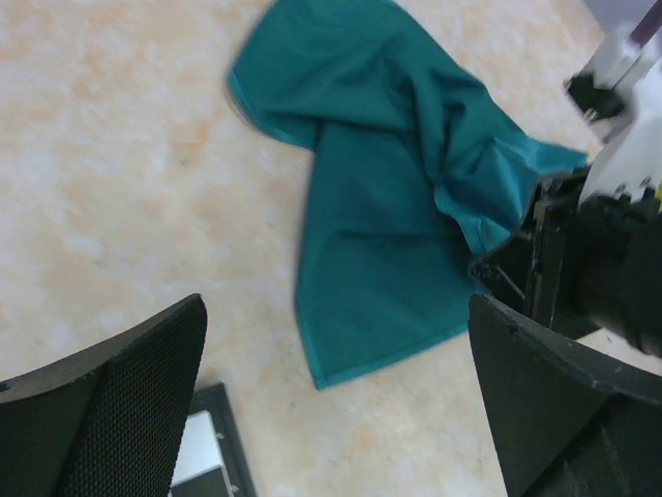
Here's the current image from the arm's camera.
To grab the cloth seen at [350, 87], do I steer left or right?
Right for the cloth seen at [350, 87].

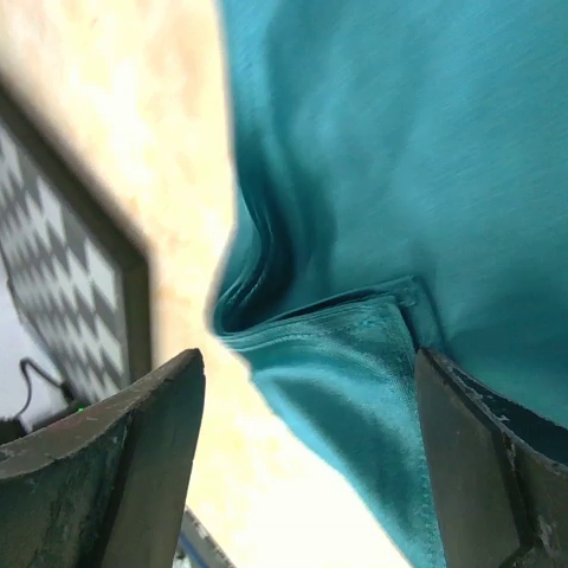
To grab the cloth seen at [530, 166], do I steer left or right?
Right for the cloth seen at [530, 166].

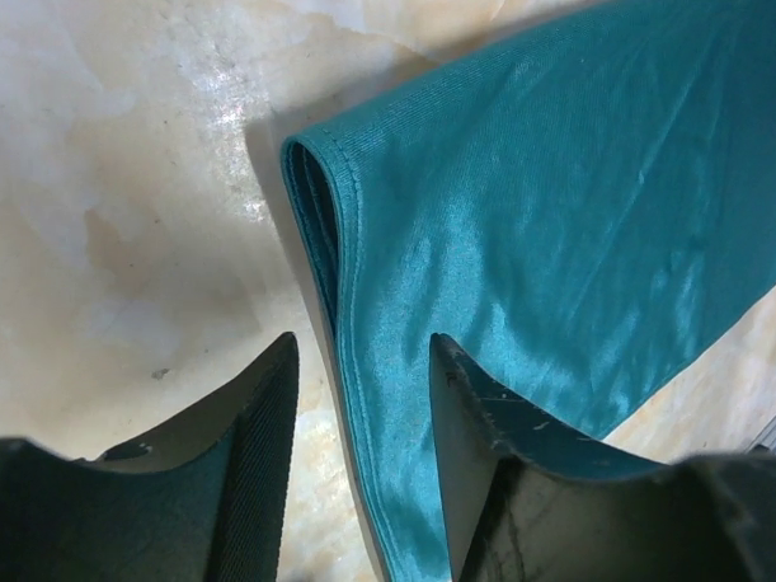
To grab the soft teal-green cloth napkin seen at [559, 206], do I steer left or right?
Right for the soft teal-green cloth napkin seen at [559, 206].

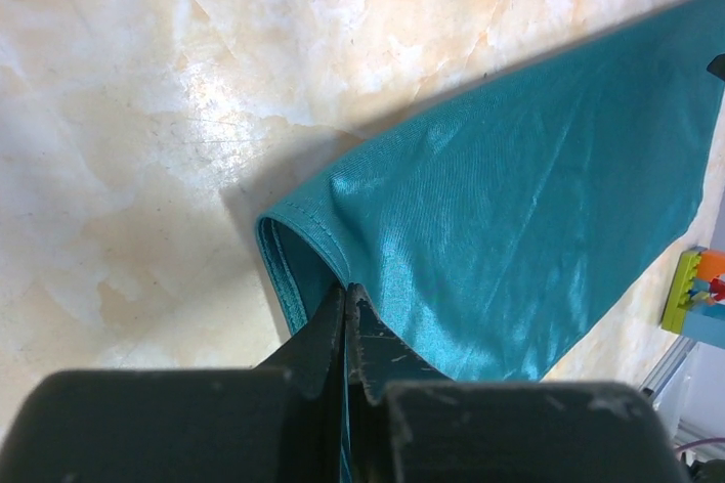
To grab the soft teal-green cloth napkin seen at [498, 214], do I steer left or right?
Right for the soft teal-green cloth napkin seen at [498, 214].

